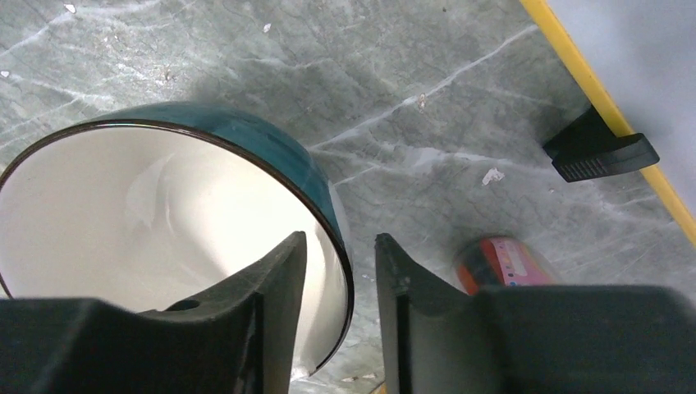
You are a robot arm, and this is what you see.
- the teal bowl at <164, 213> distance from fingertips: 3 in.
